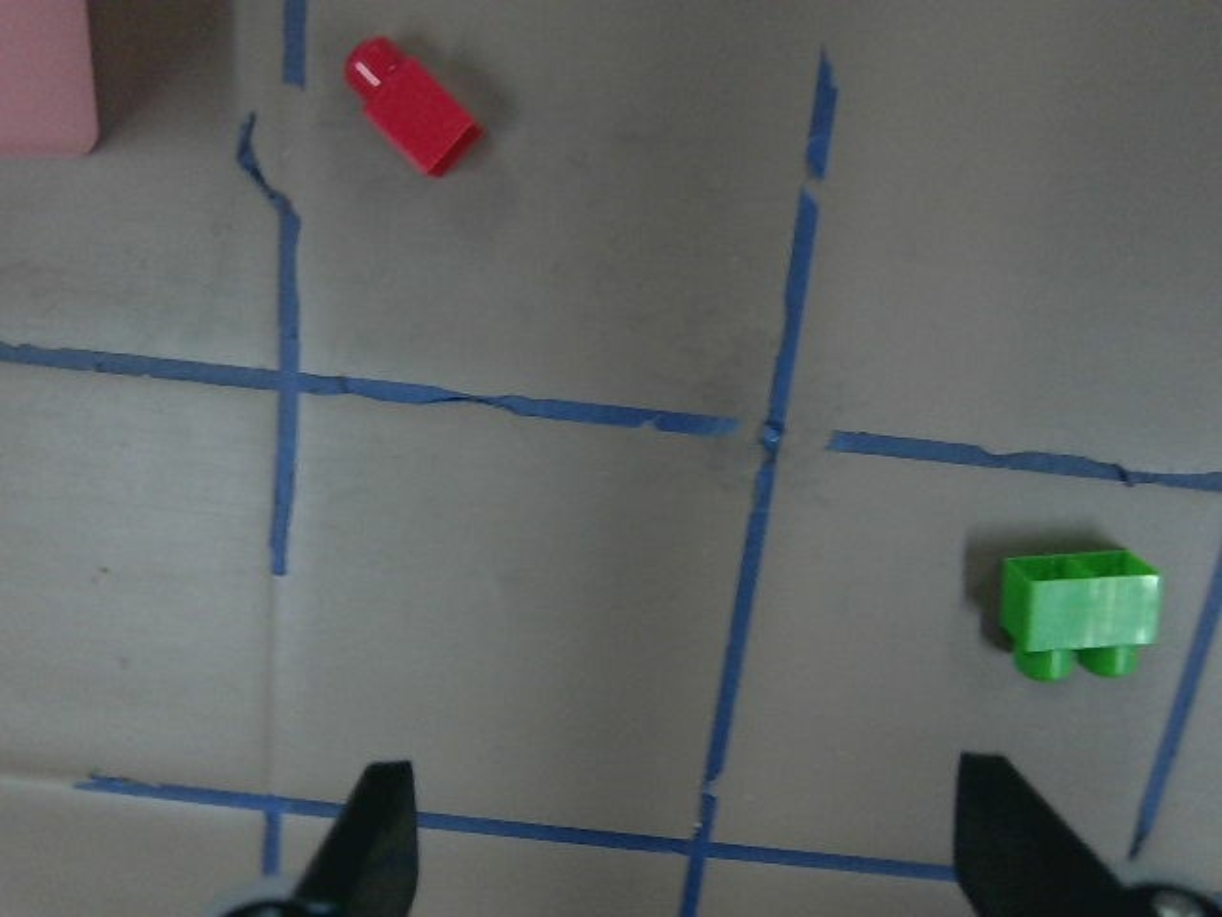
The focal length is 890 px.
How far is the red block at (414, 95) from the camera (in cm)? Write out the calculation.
Real size ≈ 3.0 cm
Edge pixels: (381, 129), (433, 77)
Size in pixels = √((433 − 381)² + (129 − 77)²) = 74 px
Distance from the camera = focal length × real size / size in pixels = 890 × 3.0 / 74 = 36.1 cm
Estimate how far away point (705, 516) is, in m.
0.446
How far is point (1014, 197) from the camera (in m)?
0.406
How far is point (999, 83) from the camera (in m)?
0.394
